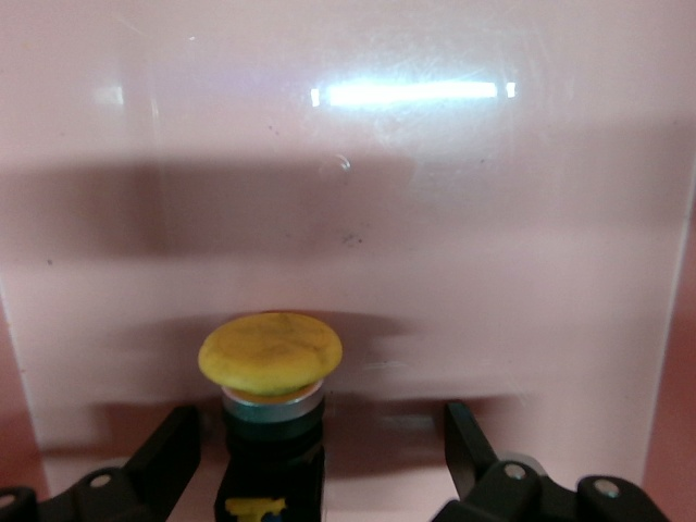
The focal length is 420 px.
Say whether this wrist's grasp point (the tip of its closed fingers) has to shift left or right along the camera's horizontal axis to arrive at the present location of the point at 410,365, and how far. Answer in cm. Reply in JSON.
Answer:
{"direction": "right", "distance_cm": 3.1}

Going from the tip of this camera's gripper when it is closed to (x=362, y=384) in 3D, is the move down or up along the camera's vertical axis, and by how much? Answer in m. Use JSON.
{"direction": "up", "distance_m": 0.019}

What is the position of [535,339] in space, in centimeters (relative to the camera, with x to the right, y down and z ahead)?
(6.1, 2.5, 13.8)

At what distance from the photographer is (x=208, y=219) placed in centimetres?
12.8

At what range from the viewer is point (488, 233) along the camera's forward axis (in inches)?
5.09

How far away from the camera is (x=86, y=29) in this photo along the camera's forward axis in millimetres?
114

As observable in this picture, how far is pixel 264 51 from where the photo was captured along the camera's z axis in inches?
4.56

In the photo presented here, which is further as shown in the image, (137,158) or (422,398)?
(422,398)

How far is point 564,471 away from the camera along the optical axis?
152 mm

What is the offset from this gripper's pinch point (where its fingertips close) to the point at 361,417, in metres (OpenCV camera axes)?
(0.015, -0.006, -0.018)

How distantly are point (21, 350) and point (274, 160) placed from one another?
0.347ft

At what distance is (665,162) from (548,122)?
3.8cm

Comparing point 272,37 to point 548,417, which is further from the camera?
point 548,417

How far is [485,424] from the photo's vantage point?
14.7 cm

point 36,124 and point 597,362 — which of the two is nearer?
point 36,124

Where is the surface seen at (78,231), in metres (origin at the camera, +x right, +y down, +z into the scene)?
(-0.083, -0.010, 0.128)

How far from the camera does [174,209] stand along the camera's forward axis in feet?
0.416

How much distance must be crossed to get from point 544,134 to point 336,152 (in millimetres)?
61

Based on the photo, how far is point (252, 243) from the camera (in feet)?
0.425

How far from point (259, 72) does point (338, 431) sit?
118 mm

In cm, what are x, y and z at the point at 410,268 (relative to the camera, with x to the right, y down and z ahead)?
(1.9, 0.2, 13.2)

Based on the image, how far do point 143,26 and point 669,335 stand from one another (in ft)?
0.609

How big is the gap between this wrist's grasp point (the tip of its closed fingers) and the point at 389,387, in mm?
36

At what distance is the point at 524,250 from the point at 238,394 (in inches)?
3.72

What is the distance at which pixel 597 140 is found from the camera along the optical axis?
0.402 feet
